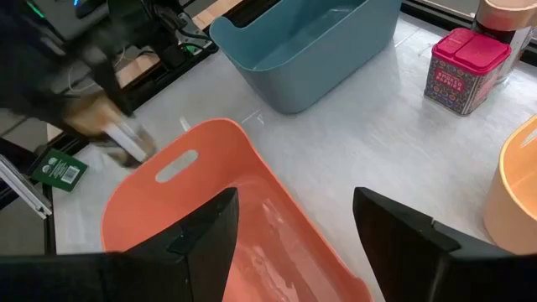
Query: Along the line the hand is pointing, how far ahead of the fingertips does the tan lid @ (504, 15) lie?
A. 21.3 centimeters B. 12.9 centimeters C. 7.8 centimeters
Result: A
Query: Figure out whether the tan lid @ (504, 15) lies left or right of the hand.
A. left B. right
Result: B
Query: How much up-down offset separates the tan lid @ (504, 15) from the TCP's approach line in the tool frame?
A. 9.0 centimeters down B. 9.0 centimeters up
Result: B
